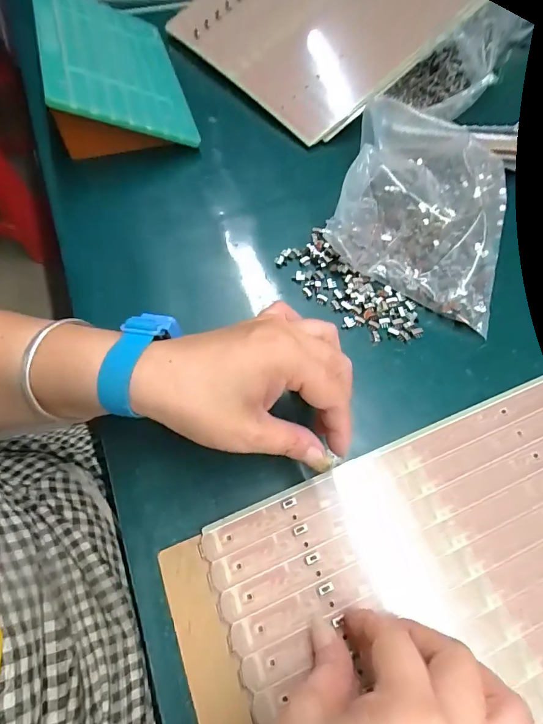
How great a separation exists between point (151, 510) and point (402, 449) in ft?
0.568

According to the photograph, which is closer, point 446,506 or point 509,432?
point 446,506

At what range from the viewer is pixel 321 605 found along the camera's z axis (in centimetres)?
23.3

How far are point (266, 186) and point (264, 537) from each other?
0.335 metres

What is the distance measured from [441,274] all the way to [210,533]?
27.1 centimetres

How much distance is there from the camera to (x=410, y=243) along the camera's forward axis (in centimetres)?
35.5

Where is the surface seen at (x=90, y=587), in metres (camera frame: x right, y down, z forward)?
(-0.120, 0.150, 0.267)

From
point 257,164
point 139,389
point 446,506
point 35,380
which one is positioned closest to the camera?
point 139,389

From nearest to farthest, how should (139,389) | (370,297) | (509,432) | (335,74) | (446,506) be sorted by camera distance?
(139,389), (446,506), (509,432), (370,297), (335,74)

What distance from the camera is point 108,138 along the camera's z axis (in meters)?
0.390

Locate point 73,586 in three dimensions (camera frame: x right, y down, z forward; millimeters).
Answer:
(-129, 146, 261)

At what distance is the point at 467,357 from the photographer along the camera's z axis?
0.322 meters

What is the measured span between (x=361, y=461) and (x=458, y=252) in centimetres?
20.0

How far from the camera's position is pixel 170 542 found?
0.254m

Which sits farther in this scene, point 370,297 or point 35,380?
point 370,297

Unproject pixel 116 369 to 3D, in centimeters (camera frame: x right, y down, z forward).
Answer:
(-8.1, 0.4, 20.9)

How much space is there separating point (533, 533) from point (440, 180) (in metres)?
0.320

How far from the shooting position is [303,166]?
0.421 metres

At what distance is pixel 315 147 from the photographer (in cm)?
44.0

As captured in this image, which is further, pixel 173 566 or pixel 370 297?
pixel 370 297

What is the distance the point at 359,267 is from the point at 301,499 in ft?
0.663

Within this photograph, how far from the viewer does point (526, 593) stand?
9.32 inches

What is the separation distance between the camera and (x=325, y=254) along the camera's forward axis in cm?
35.9
